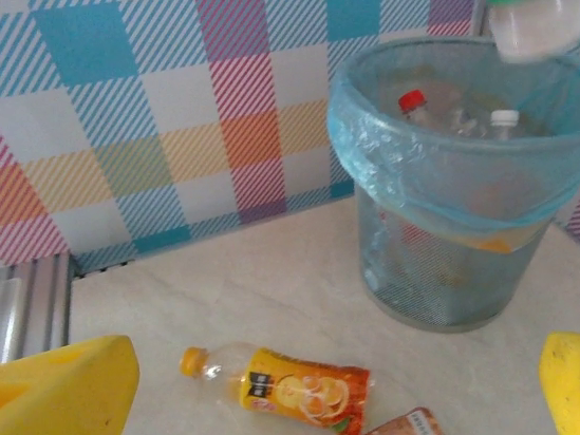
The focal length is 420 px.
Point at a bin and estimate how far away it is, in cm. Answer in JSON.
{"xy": [362, 135], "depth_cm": 35.4}
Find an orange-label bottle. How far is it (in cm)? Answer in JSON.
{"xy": [283, 389], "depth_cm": 40.3}
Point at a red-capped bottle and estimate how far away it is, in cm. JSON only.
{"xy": [412, 101], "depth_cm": 49.6}
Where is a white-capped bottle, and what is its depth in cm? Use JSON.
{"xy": [505, 117], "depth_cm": 50.0}
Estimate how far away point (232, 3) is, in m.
0.52
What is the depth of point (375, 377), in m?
0.47
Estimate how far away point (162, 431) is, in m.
0.43
